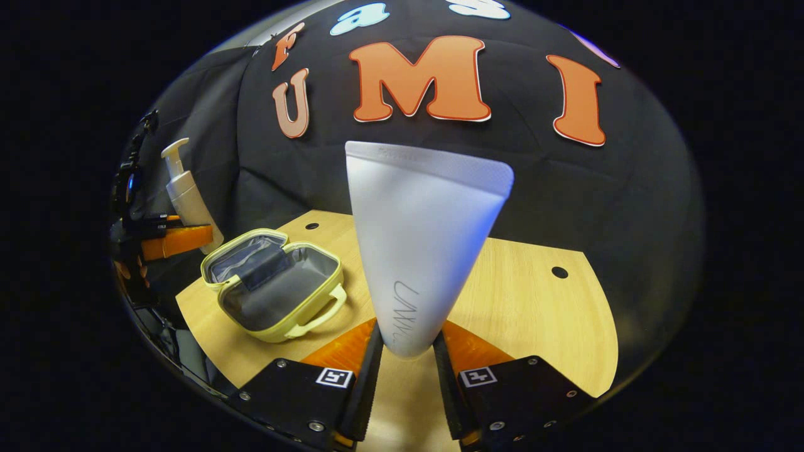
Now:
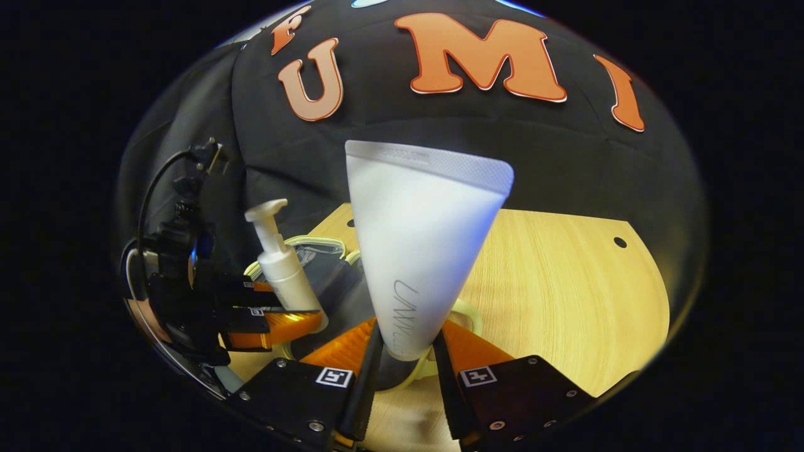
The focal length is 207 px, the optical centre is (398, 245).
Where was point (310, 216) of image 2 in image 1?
[283, 217]
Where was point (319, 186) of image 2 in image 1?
[294, 193]
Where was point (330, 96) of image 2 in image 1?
[301, 120]
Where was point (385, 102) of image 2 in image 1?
[339, 127]
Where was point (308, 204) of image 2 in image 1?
[284, 207]
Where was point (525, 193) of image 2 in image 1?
hidden
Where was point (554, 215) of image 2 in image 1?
[490, 236]
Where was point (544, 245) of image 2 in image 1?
hidden
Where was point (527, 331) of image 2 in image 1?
hidden
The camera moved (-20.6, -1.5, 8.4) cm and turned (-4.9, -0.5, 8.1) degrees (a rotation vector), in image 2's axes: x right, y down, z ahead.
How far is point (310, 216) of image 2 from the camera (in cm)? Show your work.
Same point in image 1: (283, 217)
Lens distortion: too large to triangulate
Depth by eye ≈ 80.4 cm
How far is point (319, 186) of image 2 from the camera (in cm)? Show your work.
Same point in image 1: (294, 193)
Lens distortion: too large to triangulate
Depth by eye ≈ 71.3 cm
